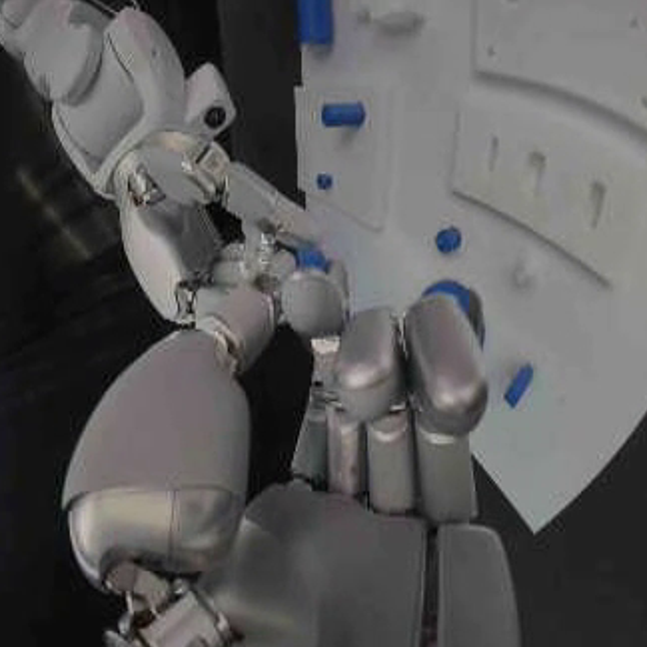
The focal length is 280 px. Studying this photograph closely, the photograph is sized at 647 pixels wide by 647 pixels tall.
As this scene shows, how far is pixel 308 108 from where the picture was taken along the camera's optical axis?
0.27 metres

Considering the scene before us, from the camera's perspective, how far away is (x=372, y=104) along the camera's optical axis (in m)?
0.20

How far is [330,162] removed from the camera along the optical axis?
0.27 meters

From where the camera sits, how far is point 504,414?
0.19m

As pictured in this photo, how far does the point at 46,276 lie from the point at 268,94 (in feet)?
4.48

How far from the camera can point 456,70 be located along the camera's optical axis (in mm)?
144

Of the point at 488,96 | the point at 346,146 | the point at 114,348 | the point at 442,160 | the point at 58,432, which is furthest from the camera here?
the point at 114,348

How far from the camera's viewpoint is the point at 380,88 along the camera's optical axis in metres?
0.19

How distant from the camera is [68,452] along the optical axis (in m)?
0.56

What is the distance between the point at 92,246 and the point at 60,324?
1.205 feet

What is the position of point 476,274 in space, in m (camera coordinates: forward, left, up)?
(0.185, -0.114, 0.029)

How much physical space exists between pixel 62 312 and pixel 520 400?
1.64 m

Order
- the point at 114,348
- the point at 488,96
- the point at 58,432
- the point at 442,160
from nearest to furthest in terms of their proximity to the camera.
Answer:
the point at 488,96 → the point at 442,160 → the point at 58,432 → the point at 114,348

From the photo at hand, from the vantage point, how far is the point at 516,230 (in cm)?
15.0

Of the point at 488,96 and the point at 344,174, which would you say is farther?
the point at 344,174

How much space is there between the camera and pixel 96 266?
1.03m

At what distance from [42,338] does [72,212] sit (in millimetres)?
537

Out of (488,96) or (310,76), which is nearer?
(488,96)

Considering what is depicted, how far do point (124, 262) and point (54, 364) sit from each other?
1.788 feet

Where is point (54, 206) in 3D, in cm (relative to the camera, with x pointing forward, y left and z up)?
(74.4, 112.5, 42.0)

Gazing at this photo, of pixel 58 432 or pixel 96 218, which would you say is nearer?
pixel 58 432

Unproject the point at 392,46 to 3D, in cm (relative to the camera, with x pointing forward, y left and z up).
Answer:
(17.4, -6.1, 17.6)

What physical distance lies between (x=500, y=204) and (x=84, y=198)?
135.5cm
